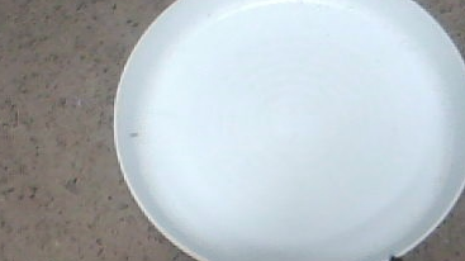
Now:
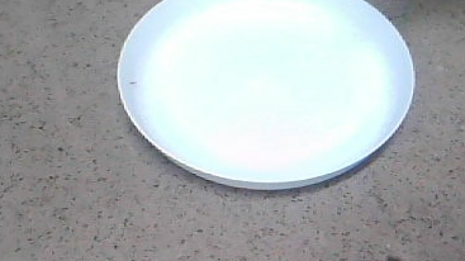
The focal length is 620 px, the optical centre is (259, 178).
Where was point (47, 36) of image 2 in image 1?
[26, 59]
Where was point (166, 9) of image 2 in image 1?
[166, 24]
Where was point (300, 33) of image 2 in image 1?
[333, 42]
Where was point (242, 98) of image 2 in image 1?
[266, 145]
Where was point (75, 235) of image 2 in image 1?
out of view
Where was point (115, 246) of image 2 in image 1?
out of view
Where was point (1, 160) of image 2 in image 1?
out of view
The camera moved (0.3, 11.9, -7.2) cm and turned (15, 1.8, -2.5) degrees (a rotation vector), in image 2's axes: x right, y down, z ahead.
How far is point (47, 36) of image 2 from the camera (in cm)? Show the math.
Match in image 1: (26, 59)
Lens distortion: small
With the camera's turn undone = (26, 59) rotated by (-15, -1.8, 2.5) degrees = (10, 212)
Parallax in y = 212 − 36 = 176 px
Pixels from centre = 212 − 178 = 34 px
Depth = (focal length × move down − pixels from centre × move ahead) ÷ parallax = (620 × 11.9 − 34 × (-7.2)) ÷ 176 = (7378 − (-244.8)) ÷ 176 = 7622.8 ÷ 176 = 43.3 cm
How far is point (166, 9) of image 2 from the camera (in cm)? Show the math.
Match in image 1: (166, 24)
Lens distortion: small
With the camera's turn undone = (166, 24) rotated by (-15, -1.8, 2.5) degrees = (152, 185)
Parallax in y = 185 − 9 = 176 px
Pixels from centre = 185 − 178 = 7 px
Depth = (focal length × move down − pixels from centre × move ahead) ÷ parallax = (620 × 11.9 − 7 × (-7.2)) ÷ 176 = (7378 − (-50.4)) ÷ 176 = 7428.4 ÷ 176 = 42.2 cm
